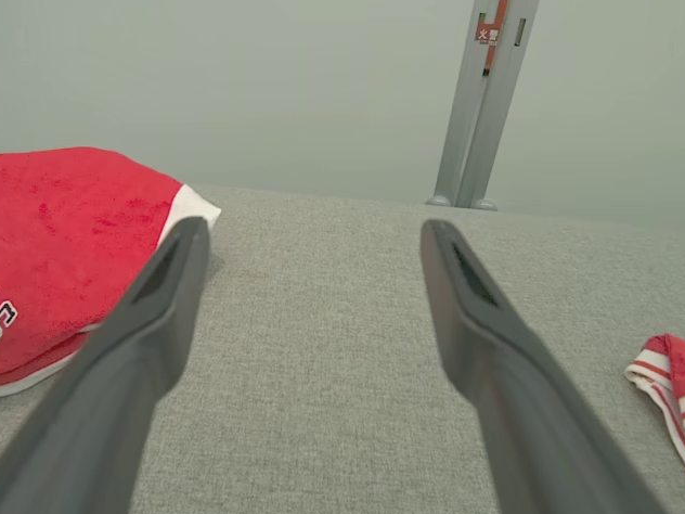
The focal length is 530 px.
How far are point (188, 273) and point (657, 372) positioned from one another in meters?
0.285

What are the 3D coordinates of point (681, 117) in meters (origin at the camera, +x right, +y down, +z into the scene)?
(0.466, -0.193, 0.742)

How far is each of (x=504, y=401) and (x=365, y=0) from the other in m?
0.668

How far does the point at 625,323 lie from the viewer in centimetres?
34.8

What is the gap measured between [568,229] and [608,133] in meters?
0.366

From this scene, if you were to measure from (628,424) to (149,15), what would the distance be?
666 mm

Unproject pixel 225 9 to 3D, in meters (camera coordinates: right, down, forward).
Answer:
(-0.149, -0.319, 0.644)

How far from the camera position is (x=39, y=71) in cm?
67.5

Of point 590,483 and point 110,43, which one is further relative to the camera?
point 110,43

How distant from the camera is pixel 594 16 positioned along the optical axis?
66.7cm

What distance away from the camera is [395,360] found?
296 millimetres

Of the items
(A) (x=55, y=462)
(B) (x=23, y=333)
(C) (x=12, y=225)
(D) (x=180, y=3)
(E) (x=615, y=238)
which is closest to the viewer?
(A) (x=55, y=462)

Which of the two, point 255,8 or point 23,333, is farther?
point 255,8

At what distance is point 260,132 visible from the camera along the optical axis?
734 mm

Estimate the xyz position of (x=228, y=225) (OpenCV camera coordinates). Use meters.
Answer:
(-0.088, -0.025, 0.402)

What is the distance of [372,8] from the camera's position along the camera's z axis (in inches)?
25.61

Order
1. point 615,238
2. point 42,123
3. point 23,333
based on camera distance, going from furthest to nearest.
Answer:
1. point 42,123
2. point 615,238
3. point 23,333

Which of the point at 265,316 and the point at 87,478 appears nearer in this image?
the point at 87,478

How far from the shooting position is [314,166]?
2.509 feet

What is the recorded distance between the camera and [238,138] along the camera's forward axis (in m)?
0.737

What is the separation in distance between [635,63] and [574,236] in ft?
1.281

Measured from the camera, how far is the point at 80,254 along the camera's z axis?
27.8cm

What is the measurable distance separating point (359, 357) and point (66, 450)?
23.8cm
